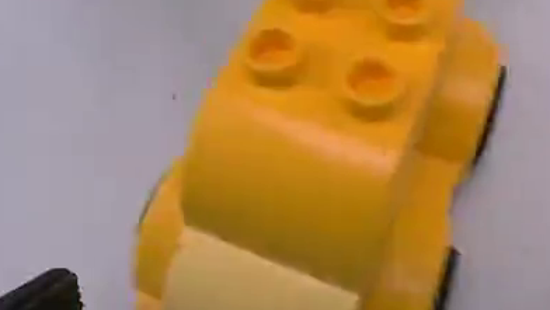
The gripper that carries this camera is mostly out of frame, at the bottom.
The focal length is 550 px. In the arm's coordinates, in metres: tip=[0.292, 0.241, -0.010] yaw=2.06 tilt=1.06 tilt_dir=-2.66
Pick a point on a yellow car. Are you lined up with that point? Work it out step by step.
Yellow car: pixel (313, 173)
Where the gripper would land if it went straight down: (346, 296)
Gap right in the picture ≈ -0.005 m
Gap up in the picture ≈ 0.012 m
Picture right, in the arm's axes = (cos(yaw), sin(yaw)) = (cos(2.06), sin(2.06)) = (-0.470, 0.883)
Picture up, in the arm's axes = (-sin(yaw), cos(yaw)) = (-0.883, -0.470)
Move = gap right × picture right + gap up × picture up = -0.005 × (-0.470, 0.883) + 0.012 × (-0.883, -0.470) = (-0.008, -0.010) m
New position = tip + move = (0.292, 0.241) + (-0.008, -0.010) = (0.284, 0.231) m
Distance to move = √((-0.008)² + (-0.010)²) = 0.013 m
Lined up (within 0.02 m)? 0.013 < 0.02, so yes
